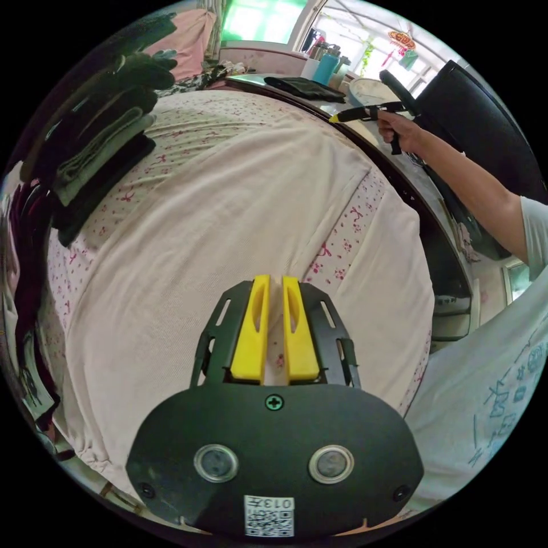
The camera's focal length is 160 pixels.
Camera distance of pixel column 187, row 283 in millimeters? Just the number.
142
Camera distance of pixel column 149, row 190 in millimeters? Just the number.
155
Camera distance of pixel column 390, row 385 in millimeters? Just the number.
166
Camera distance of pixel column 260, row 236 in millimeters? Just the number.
168
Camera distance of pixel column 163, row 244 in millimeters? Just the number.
144
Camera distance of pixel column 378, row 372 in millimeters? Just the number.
166
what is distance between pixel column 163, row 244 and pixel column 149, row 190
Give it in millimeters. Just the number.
95
